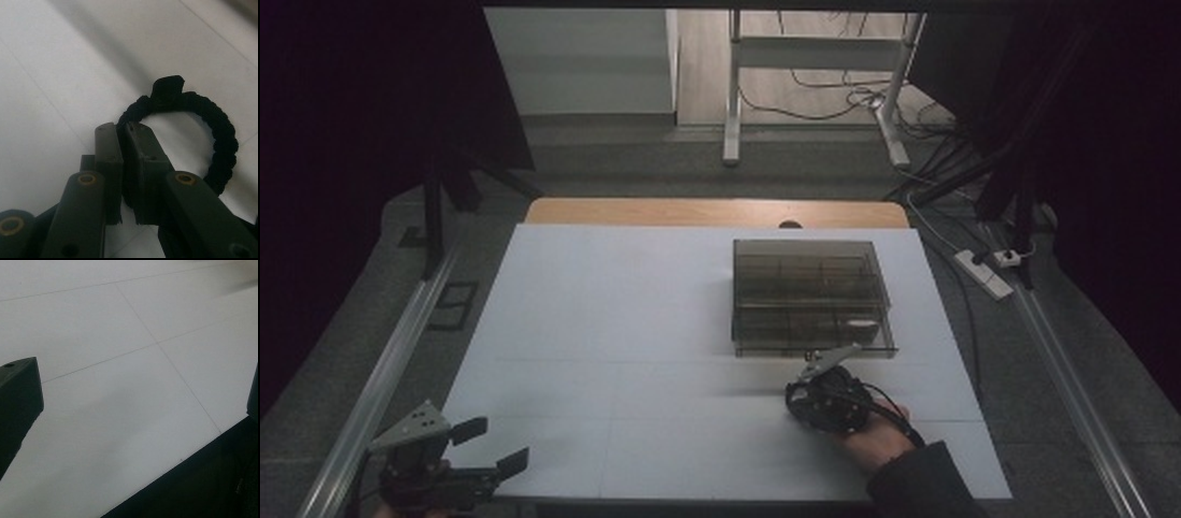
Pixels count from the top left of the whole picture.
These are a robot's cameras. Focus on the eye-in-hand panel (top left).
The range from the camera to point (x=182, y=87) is 102 millimeters.
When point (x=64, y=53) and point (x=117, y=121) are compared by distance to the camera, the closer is point (x=117, y=121).
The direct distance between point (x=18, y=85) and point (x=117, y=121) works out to 61 millimeters.
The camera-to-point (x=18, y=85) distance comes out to 121 millimeters.
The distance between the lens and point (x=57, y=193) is 109 millimeters.
